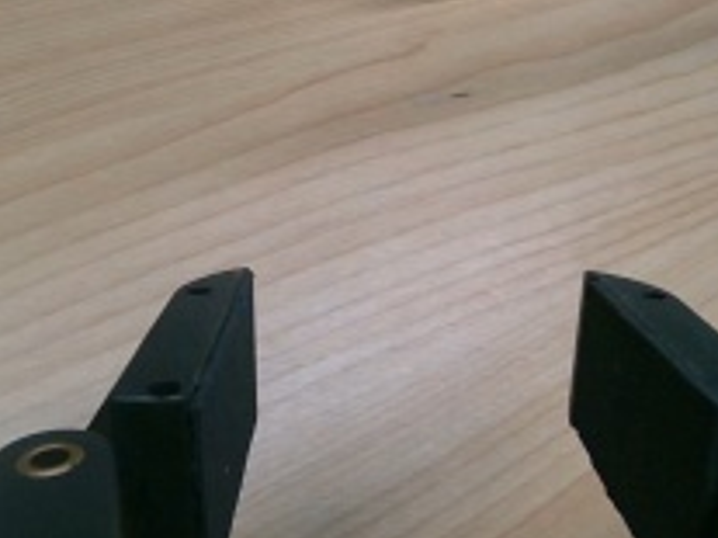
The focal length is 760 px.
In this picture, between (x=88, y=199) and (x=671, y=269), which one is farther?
(x=671, y=269)

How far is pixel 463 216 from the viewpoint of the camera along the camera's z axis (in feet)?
0.594

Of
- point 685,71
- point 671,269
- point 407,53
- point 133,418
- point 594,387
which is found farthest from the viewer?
point 685,71

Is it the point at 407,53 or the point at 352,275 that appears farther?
the point at 407,53

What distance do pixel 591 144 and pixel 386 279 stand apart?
7.9 centimetres

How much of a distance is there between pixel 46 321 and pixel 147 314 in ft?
0.062

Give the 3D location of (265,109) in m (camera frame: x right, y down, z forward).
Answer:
(-0.024, -0.040, 0.190)

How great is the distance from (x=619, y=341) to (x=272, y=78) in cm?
13.4

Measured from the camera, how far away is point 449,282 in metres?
0.169

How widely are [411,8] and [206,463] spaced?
0.184 metres

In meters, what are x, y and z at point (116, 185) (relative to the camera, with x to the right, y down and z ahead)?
(-0.054, -0.018, 0.167)

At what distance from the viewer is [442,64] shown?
8.43 inches

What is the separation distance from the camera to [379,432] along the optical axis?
145 mm

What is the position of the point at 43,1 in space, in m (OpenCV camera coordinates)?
(-0.083, -0.070, 0.198)

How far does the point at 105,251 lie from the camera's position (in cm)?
15.6

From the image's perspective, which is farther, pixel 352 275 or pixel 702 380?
pixel 352 275

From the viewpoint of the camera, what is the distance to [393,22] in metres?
0.221

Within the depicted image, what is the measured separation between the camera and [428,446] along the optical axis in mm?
145

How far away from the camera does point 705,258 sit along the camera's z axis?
18.9cm

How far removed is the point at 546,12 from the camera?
240mm

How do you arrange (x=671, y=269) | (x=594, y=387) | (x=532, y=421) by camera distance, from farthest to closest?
1. (x=671, y=269)
2. (x=532, y=421)
3. (x=594, y=387)

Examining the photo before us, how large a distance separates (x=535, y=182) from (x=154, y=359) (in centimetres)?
13.7

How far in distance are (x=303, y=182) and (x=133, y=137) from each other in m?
0.041
